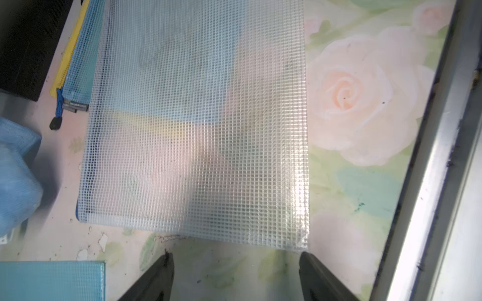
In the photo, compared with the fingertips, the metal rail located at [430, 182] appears higher.
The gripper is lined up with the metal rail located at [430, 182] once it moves 12.0 centimetres to the right and 3.0 centimetres up.
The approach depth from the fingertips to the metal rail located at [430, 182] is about 2.4 centimetres.
